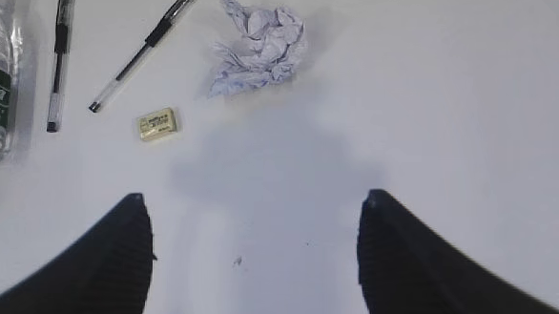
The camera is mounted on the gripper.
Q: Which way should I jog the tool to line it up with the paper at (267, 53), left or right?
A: Aligning the TCP with the paper at (267, 53) requires a shift to the right.
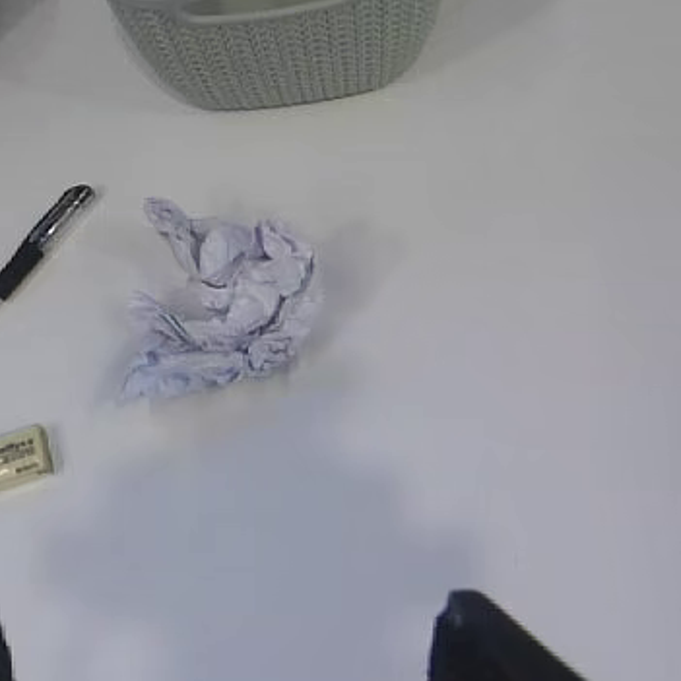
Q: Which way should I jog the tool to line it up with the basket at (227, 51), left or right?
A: Aligning the TCP with the basket at (227, 51) requires a shift to the right.
